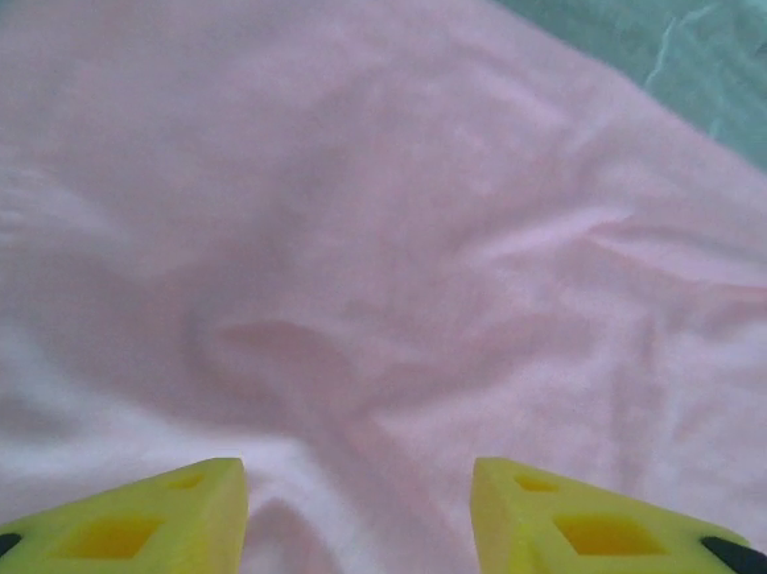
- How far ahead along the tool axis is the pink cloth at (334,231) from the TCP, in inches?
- Ignoring sideways offset, the pink cloth at (334,231) is ahead of the fingertips along the gripper's pointing direction by 2.4 inches.
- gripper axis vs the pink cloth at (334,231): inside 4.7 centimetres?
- Yes
